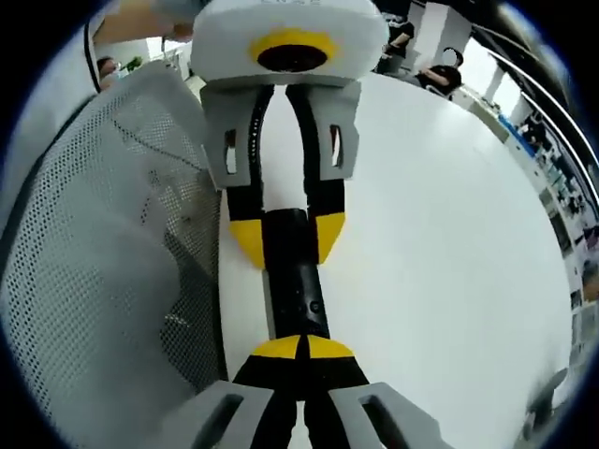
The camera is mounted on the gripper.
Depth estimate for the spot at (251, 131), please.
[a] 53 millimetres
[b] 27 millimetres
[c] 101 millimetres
[c] 101 millimetres
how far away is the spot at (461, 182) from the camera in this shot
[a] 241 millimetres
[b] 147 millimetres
[a] 241 millimetres
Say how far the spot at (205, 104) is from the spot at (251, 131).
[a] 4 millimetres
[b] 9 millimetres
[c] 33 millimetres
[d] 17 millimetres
[c] 33 millimetres
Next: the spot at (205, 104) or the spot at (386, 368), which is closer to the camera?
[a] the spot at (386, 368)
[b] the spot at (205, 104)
[b] the spot at (205, 104)
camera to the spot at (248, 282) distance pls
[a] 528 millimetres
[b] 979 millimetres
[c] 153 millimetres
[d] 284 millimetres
[c] 153 millimetres
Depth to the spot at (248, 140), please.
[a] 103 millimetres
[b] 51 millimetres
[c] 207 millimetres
[a] 103 millimetres
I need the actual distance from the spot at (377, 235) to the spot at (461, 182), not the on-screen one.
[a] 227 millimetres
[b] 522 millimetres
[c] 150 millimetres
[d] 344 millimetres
[a] 227 millimetres
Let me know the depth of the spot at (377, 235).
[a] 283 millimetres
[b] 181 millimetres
[b] 181 millimetres
